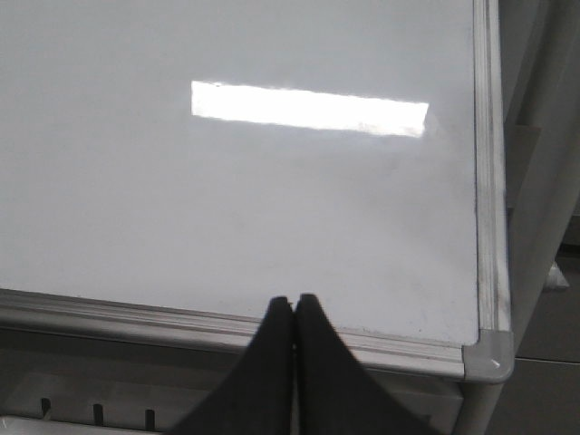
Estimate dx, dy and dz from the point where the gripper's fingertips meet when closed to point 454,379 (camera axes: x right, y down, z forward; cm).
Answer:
(8.8, 6.2, 12.9)

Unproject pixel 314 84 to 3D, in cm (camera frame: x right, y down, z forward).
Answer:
(1.5, -9.0, 32.4)

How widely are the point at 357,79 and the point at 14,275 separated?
261mm

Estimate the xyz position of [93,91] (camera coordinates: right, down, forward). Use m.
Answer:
(-0.139, -0.081, 0.311)

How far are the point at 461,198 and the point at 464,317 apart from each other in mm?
80

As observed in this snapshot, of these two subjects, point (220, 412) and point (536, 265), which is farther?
point (536, 265)

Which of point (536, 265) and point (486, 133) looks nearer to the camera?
point (536, 265)

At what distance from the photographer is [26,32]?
1.056 ft

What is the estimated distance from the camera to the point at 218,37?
1.083 feet

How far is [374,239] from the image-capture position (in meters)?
0.295

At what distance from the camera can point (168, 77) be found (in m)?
0.318

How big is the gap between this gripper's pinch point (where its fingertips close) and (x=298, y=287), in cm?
16.6

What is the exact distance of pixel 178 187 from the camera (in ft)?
0.969

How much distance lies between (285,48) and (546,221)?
21.0 centimetres

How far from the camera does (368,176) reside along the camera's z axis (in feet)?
1.008

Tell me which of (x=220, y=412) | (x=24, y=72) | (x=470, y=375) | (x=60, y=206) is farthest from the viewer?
(x=24, y=72)

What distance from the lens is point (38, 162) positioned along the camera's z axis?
293 mm

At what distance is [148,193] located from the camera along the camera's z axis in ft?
0.960

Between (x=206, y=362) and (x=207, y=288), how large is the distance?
0.048 metres

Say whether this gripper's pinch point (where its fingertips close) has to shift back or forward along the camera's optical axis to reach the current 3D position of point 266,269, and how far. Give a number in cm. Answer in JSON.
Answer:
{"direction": "forward", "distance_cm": 16.7}

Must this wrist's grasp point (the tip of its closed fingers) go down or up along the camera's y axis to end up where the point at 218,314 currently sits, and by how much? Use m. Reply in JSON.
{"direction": "down", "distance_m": 0.034}

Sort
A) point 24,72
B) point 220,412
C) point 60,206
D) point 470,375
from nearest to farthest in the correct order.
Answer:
point 220,412 → point 470,375 → point 60,206 → point 24,72

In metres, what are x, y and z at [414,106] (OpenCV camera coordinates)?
(0.088, -0.074, 0.325)

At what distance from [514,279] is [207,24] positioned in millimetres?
273

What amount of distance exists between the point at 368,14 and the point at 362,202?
0.152 m

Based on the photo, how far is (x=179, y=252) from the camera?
283mm
